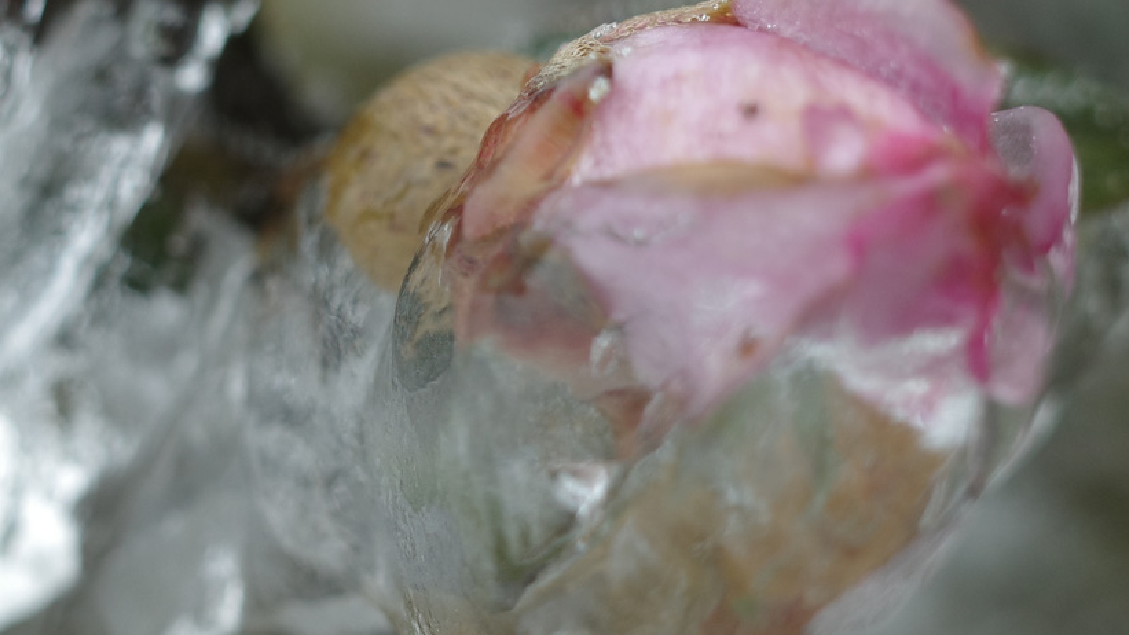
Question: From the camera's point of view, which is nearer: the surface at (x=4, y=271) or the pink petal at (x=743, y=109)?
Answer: The nearer one is the pink petal at (x=743, y=109).

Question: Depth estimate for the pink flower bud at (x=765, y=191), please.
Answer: 8.3 cm or so.

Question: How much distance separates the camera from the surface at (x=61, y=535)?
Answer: 11.5 cm or so.

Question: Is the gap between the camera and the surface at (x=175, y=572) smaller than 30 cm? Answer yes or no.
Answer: Yes

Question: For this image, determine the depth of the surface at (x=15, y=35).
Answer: Looks like 10.8 cm.

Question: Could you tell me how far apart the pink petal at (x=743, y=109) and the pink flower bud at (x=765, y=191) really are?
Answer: It comes to 0.4 cm.

